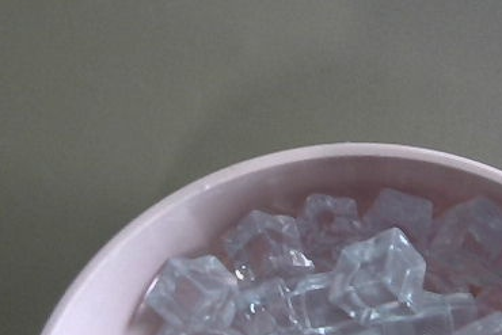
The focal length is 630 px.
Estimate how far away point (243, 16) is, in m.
0.27
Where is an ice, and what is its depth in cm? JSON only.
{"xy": [193, 290], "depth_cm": 21.5}
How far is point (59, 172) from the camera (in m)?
0.28
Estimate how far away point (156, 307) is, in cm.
21.7
